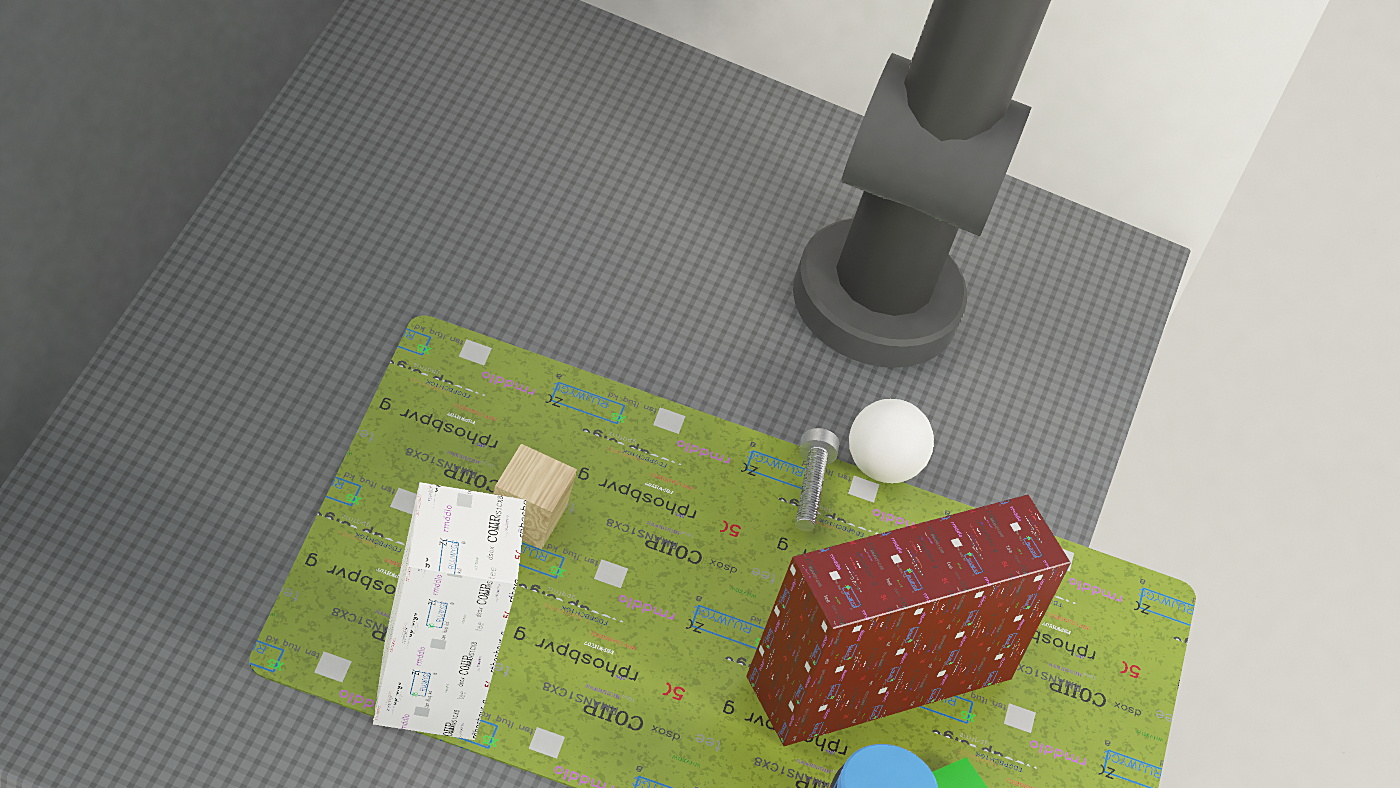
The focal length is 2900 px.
Input: Depth estimate for pixel (801, 737), please. (in meters) Tell me briefly.
Output: It's about 2.1 m away.
Input: Measure how far the box @ (449, 610) and the ball @ (891, 440) are from each other. (in meters) Tell me briefly.
Output: I'd say 0.5 m.
Input: What depth would a depth sensor at the camera report for the box @ (449, 610), in meters? Tell me briefly.
Output: The camera is 2.0 m from the box @ (449, 610).
Input: Give me the depth of the cube @ (539, 491). (in meters) Tell me briefly.
Output: Somewhere near 2.2 m.
